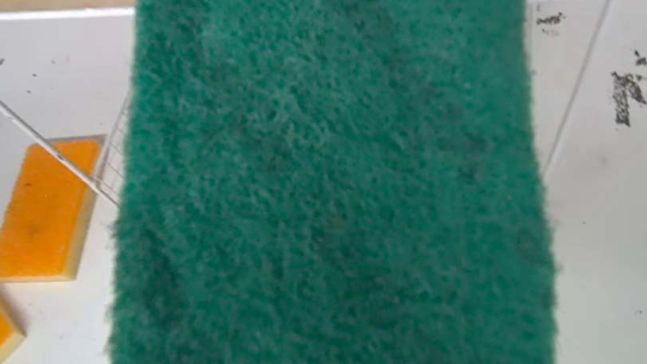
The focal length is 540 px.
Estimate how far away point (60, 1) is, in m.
0.220
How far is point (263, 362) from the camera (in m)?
0.080
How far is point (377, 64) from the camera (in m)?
0.089
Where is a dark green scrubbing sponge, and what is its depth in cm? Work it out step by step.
Location: (335, 334)
Edge pixels: (116, 280), (553, 283)
Size in the image = √((553 − 116)² + (283 − 280)²) = 437 px
Real size ≈ 6.6 cm
Depth = focal length × real size ÷ size in the image = 540 × 6.6 ÷ 437 = 8.2 cm
